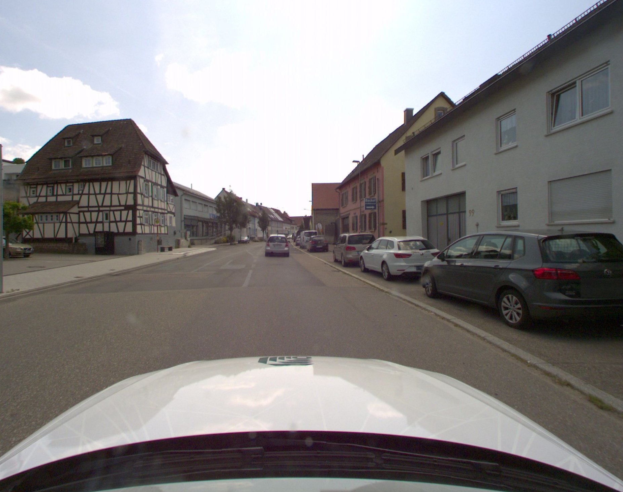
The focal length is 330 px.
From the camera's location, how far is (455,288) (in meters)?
7.16

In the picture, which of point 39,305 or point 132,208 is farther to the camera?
point 132,208

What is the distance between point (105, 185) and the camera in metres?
25.8

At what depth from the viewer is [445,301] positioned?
759 cm

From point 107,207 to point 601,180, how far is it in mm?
29897

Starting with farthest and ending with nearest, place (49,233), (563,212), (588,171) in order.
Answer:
(49,233) → (563,212) → (588,171)

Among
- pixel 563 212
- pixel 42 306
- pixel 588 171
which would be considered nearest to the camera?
pixel 42 306

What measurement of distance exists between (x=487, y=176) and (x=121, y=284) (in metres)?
14.8

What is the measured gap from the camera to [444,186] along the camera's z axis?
1765 cm

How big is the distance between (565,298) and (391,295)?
3781 millimetres

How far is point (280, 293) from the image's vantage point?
8340 mm

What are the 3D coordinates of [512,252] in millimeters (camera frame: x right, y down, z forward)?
(3178, 93, 5614)

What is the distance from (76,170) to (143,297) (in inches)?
1029

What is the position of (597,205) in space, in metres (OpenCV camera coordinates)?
(7.93, -1.14, 9.97)

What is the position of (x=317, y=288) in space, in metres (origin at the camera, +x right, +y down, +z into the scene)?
(0.12, 1.17, 9.37)

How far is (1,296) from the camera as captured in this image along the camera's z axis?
8546mm

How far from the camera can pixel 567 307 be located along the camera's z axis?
4964 mm

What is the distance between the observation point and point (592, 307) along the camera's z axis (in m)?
4.96

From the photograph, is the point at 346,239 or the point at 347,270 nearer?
the point at 347,270

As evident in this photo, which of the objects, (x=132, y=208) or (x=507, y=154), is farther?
(x=132, y=208)

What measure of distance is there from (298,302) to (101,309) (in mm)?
4150

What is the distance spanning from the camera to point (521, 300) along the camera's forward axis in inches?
215

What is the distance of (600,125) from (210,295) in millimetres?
11502
